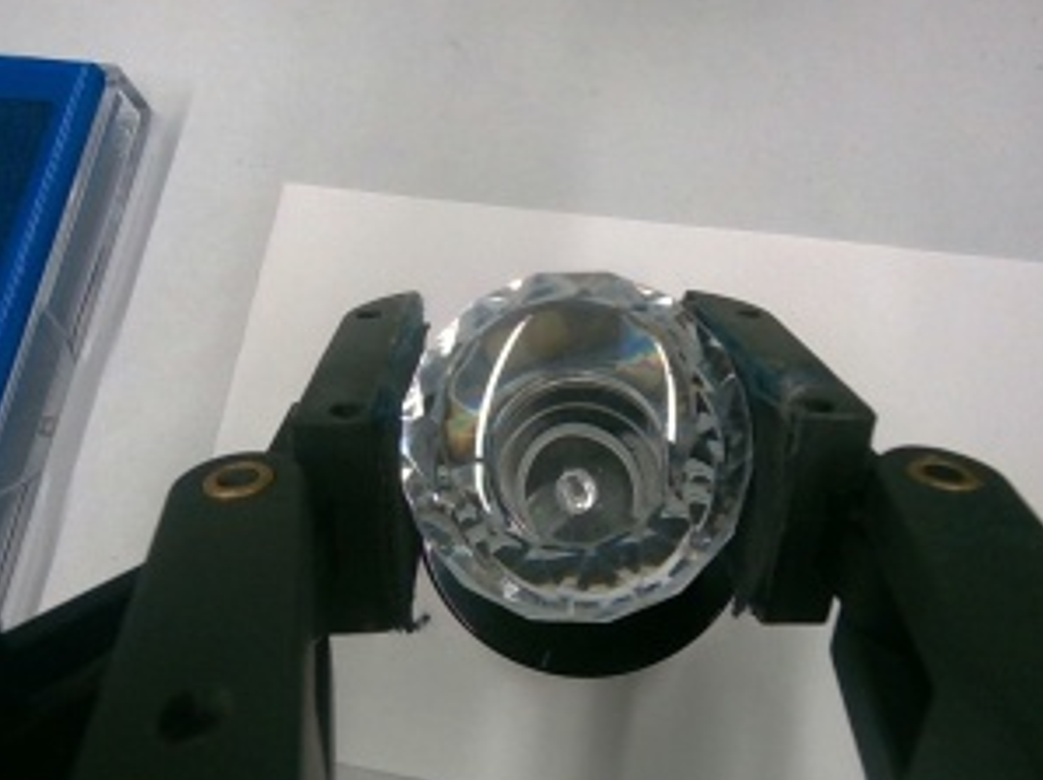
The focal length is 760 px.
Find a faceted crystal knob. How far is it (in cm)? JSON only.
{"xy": [572, 414], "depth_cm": 9.3}
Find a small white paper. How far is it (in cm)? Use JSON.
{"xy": [698, 743], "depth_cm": 12.3}
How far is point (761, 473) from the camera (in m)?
0.087
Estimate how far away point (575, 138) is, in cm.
15.1
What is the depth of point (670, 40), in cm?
15.5
